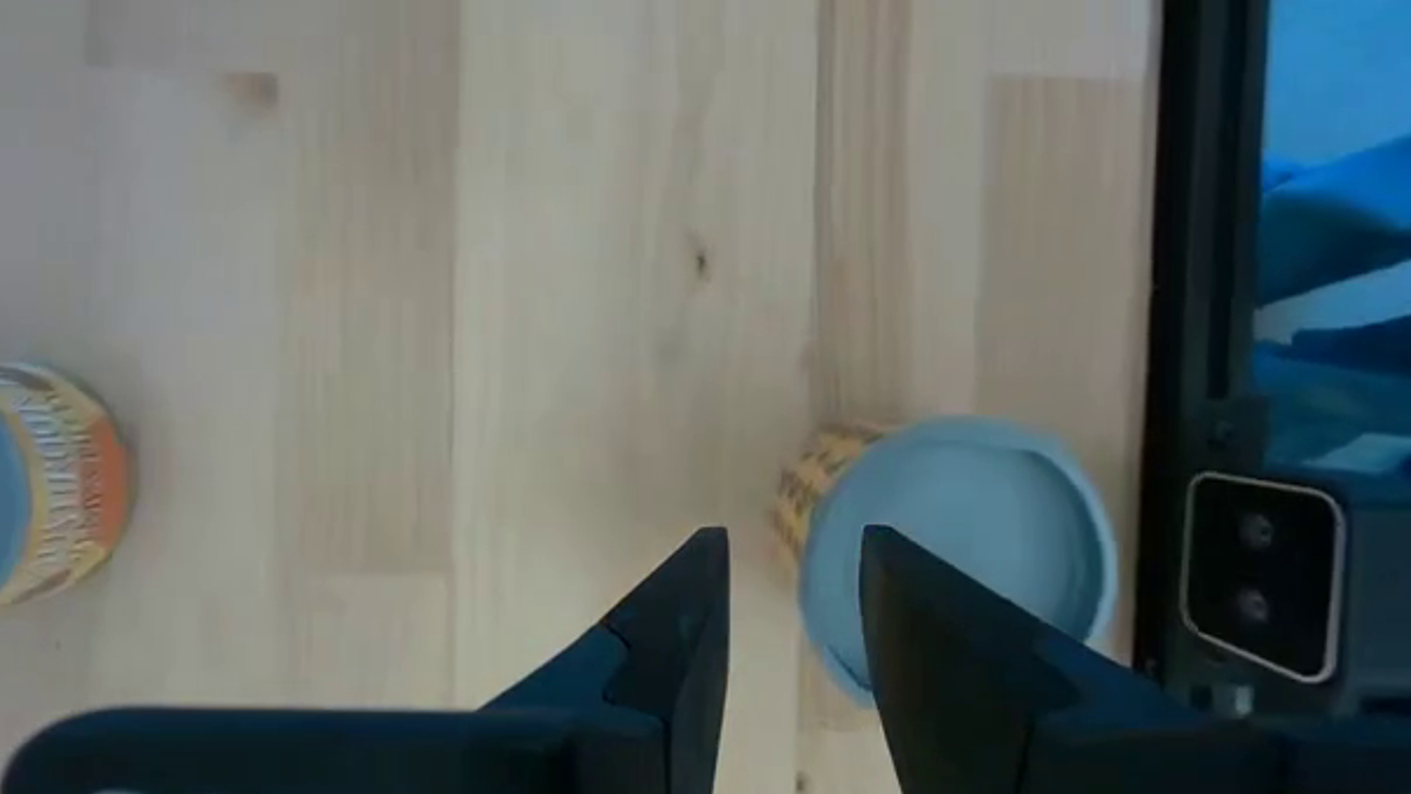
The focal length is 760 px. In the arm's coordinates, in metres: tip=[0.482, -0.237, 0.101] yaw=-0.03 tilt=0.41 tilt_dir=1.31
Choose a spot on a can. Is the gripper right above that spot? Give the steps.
Can: at (43, 443)
Spot straight below the gripper: (721, 514)
Gap right in the image ≈ -0.159 m
Gap up in the image ≈ 0.017 m
Image right, in the arm's axes = (cos(yaw), sin(yaw)) = (cos(-0.03), sin(-0.03)) = (1.000, -0.030)
Image up, in the arm's axes = (-sin(yaw), cos(yaw)) = (0.030, 1.000)
Move = gap right · image right + gap up · image up = -0.159 · (1.000, -0.030) + 0.017 · (0.030, 1.000) = (-0.158, 0.022) m
Target = tip + move = (0.482, -0.237) + (-0.158, 0.022) = (0.324, -0.215) m
Distance to move = √((-0.158)² + 0.022²) = 0.160 m
Lined up (within 0.02 m)? 0.160 ≥ 0.02, so no
